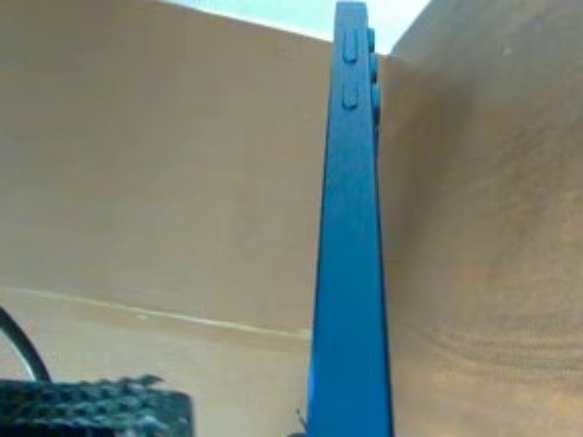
Q1. Find out if point 9,387 is farther than 30 centimeters from the camera
Answer yes or no.
A1. no

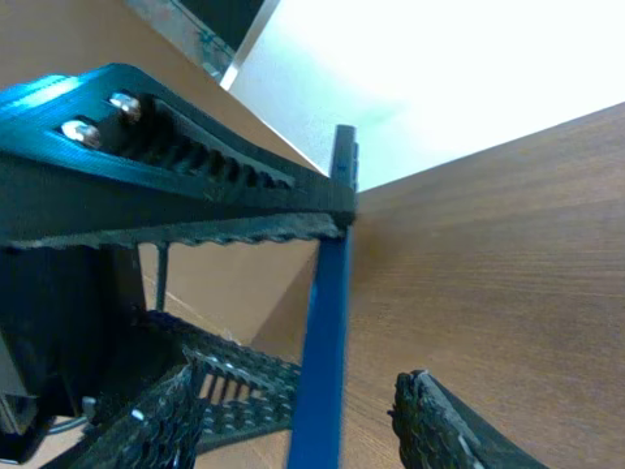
Q2. Find out if point 419,59 is farther than 81 centimeters from the camera
Answer yes or no.
A2. no

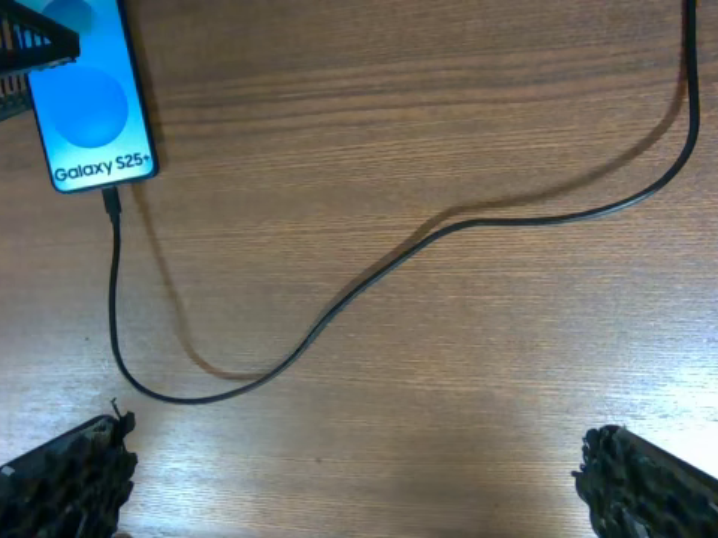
Q3. Find out if point 388,499 is farther than 20 centimeters from the camera
Answer yes or no.
A3. yes

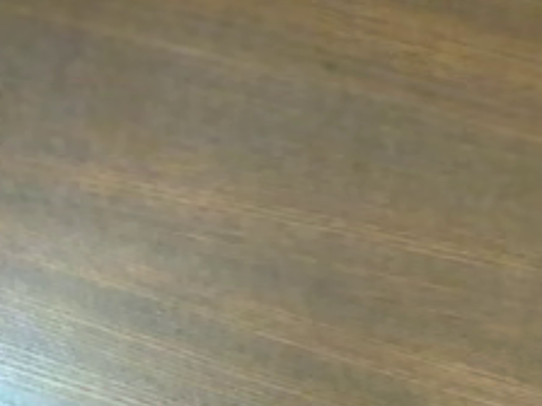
Q4. Find out if point 538,254 is farther than 23 centimeters from the camera
Answer yes or no.
A4. yes

